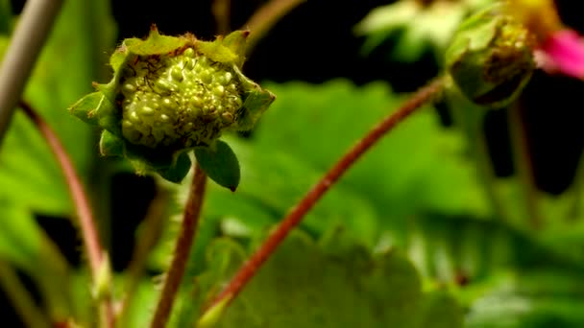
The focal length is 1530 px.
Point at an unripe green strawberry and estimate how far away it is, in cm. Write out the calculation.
Pixel: (172, 100)
Endpoints: (76, 115), (245, 77)
Size in pixels = sqrt((245 - 76)^2 + (115 - 77)^2) = 173 px
Real size ≈ 1.3 cm
Distance = focal length * real size / size in pixels = 1530 * 1.3 / 173 = 11.5 cm
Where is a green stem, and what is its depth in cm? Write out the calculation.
Pixel: (320, 193)
Endpoints: (203, 316), (441, 78)
Size in pixels = sqrt((441 - 203)^2 + (316 - 78)^2) = 337 px
Real size ≈ 3.3 cm
Distance = focal length * real size / size in pixels = 1530 * 3.3 / 337 = 15.0 cm
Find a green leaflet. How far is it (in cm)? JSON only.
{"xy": [220, 164], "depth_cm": 12.3}
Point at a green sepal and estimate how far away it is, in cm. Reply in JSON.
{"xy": [156, 43], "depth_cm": 12.0}
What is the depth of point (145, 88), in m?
0.12
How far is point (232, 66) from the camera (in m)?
0.12
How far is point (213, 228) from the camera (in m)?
0.20
